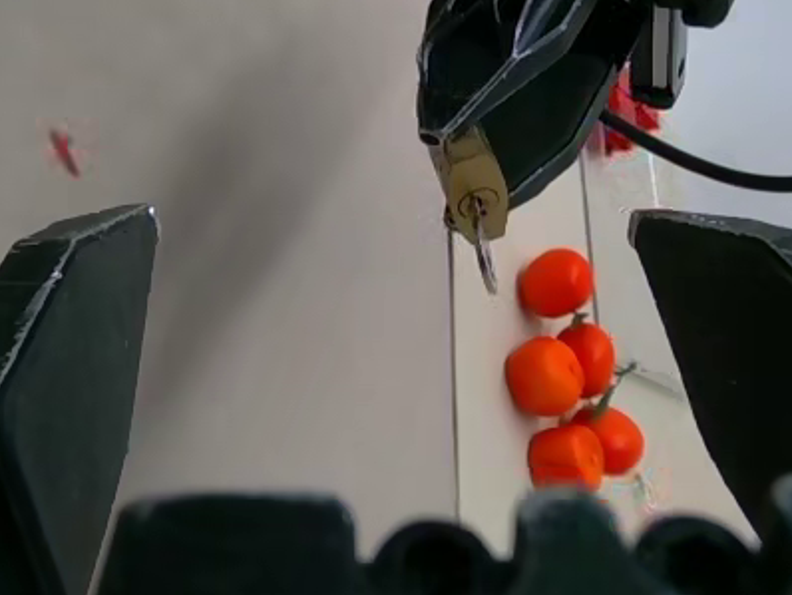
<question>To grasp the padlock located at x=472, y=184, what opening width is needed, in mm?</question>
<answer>Roughly 10 mm.</answer>
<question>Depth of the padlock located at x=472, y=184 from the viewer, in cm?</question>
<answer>Maybe 13.1 cm.</answer>
